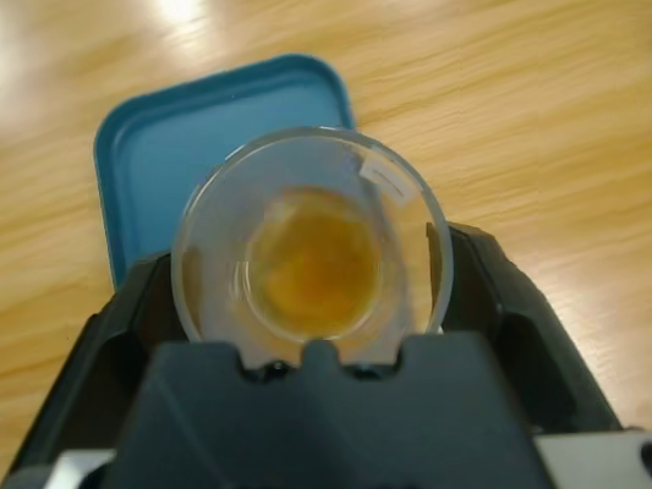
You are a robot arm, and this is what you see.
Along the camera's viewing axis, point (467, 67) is 9.7 inches out.
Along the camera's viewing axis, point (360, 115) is 9.8 inches out.
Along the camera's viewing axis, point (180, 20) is 10.7 inches out.
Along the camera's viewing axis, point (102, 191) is 9.7 inches out.
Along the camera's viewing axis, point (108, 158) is 10.1 inches out.
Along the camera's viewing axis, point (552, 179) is 9.1 inches out.
